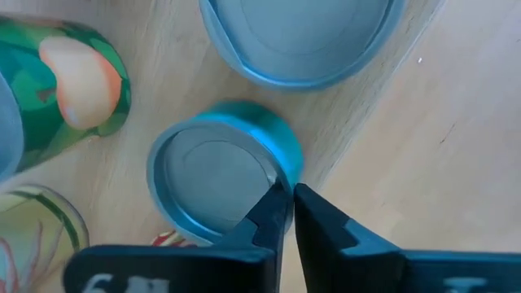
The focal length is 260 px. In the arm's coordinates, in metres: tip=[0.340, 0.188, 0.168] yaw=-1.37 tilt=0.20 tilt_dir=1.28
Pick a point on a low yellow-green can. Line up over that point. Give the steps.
Low yellow-green can: pixel (44, 235)
Where the gripper would land: (292, 172)
Offset right in the image ≈ -0.149 m
Offset up in the image ≈ -0.043 m
Image right, in the arm's axes = (cos(yaw), sin(yaw)) = (cos(-1.37), sin(-1.37)) = (0.199, -0.980)
Image up, in the arm's axes = (-sin(yaw), cos(yaw)) = (0.980, 0.199)
Move = offset right · image right + offset up · image up = -0.149 · (0.199, -0.980) + (-0.043) · (0.980, 0.199) = (-0.072, 0.137) m
Target = tip + move = (0.340, 0.188) + (-0.072, 0.137) = (0.268, 0.325) m
Length of the move = √((-0.072)² + 0.137²) = 0.155 m
Lined up to begin with (within 0.02 m)? 0.155 ≥ 0.02, so no
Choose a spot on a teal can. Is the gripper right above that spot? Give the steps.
Teal can: pixel (226, 153)
Where the gripper would land: (292, 172)
Offset right in the image ≈ -0.028 m
Offset up in the image ≈ 0.015 m
Image right, in the arm's axes = (cos(yaw), sin(yaw)) = (cos(-1.37), sin(-1.37)) = (0.199, -0.980)
Image up, in the arm's axes = (-sin(yaw), cos(yaw)) = (0.980, 0.199)
Move = offset right · image right + offset up · image up = -0.028 · (0.199, -0.980) + 0.015 · (0.980, 0.199) = (0.009, 0.030) m
Target = tip + move = (0.340, 0.188) + (0.009, 0.030) = (0.349, 0.218) m
Length of the move = √(0.009² + 0.030²) = 0.031 m
Lined up (within 0.02 m)? 0.031 ≥ 0.02, so no
